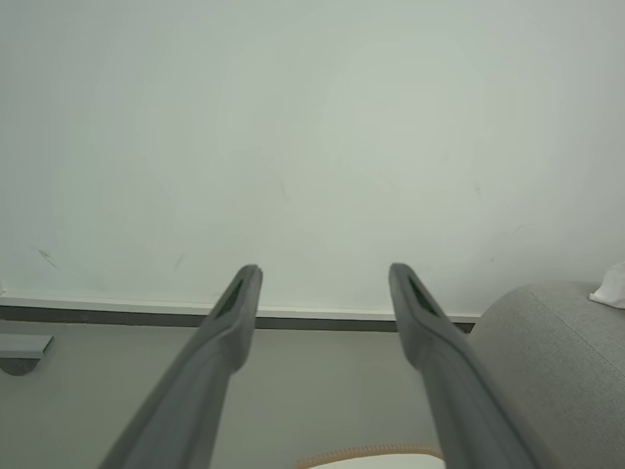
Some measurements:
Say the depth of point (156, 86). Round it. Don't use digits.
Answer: Fifty-five centimetres
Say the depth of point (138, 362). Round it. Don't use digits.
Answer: Sixty-seven centimetres
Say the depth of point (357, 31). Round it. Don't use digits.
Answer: Fifty-six centimetres
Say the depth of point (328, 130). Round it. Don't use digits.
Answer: Sixty-two centimetres
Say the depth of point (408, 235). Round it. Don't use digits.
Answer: Seventy-six centimetres
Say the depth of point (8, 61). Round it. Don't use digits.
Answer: Fifty centimetres
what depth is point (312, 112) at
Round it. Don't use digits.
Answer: Sixty-one centimetres
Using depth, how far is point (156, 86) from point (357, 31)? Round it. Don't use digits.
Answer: Thirty-six centimetres
